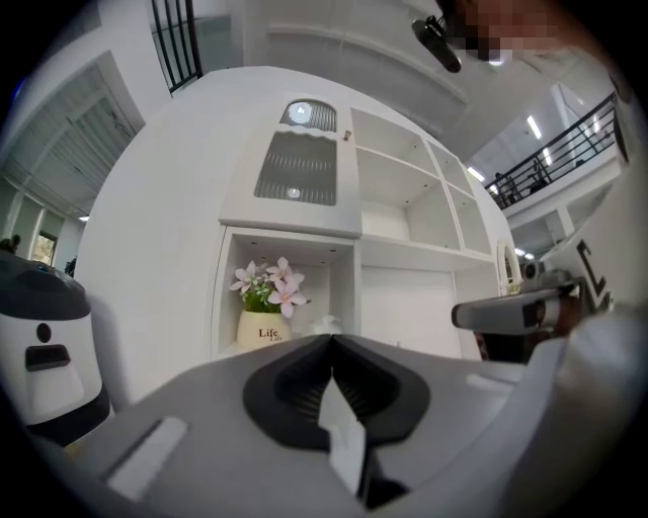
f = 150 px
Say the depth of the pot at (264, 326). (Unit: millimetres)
I'd say 288 mm.
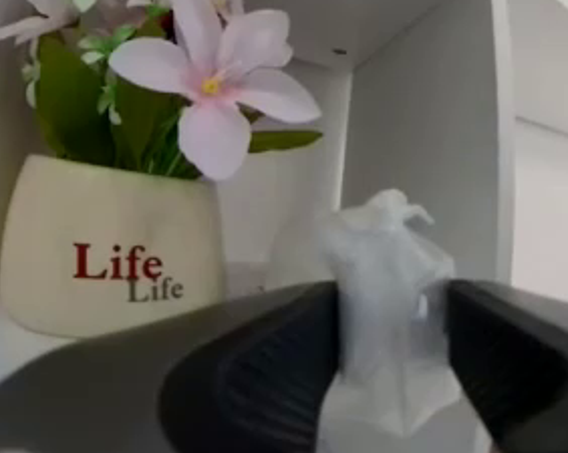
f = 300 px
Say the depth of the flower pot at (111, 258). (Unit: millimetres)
I'd say 141 mm.
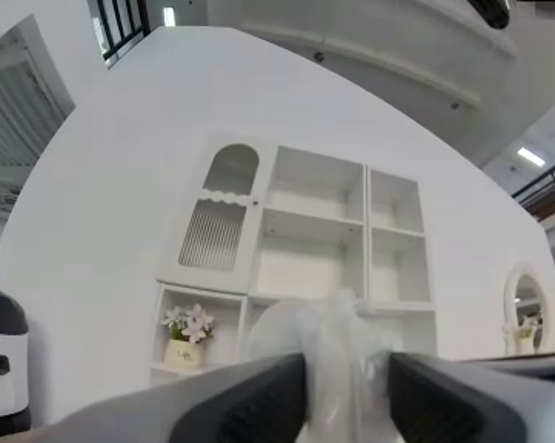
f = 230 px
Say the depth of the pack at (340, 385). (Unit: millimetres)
I'd say 92 mm.
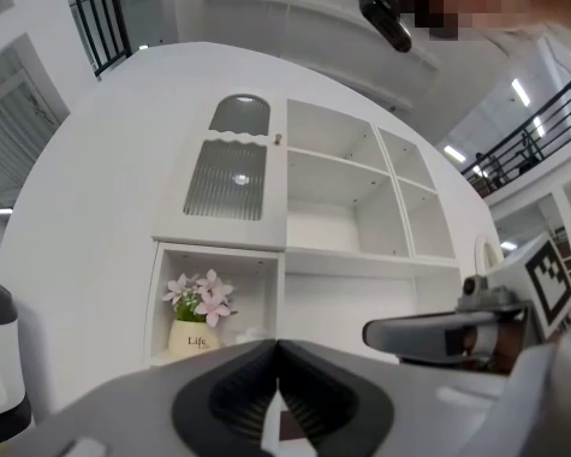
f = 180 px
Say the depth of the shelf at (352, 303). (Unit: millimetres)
I'd say 646 mm.
